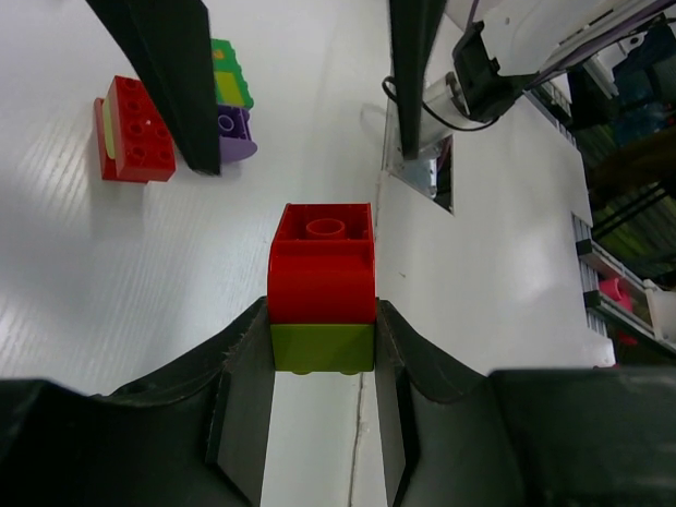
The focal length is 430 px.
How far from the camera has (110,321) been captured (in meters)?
0.280

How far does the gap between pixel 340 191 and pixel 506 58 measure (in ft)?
0.688

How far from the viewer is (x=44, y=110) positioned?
11.49 inches

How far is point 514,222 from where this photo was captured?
67.4 cm

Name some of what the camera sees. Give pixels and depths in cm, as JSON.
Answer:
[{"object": "lime brick", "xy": [322, 348], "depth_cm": 13.1}, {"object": "red brick", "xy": [322, 262], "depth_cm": 12.7}]

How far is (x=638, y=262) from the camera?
2.832 metres

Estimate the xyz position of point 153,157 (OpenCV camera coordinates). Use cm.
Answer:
(-11.7, -6.1, 27.2)

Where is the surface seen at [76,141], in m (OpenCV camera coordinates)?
(-0.183, -0.079, 0.299)

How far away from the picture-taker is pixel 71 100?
30.5 centimetres

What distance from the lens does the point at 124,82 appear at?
272 mm

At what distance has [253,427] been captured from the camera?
4.14 inches

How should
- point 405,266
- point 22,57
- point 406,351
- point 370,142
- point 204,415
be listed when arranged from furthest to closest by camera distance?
1. point 370,142
2. point 405,266
3. point 22,57
4. point 406,351
5. point 204,415

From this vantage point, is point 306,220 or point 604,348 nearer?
point 306,220

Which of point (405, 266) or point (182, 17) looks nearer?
point (182, 17)

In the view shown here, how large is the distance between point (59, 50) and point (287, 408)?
31.6cm

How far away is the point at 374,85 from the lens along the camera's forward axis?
54.7cm

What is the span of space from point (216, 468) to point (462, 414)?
50 millimetres

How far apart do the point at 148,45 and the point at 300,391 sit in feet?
0.958
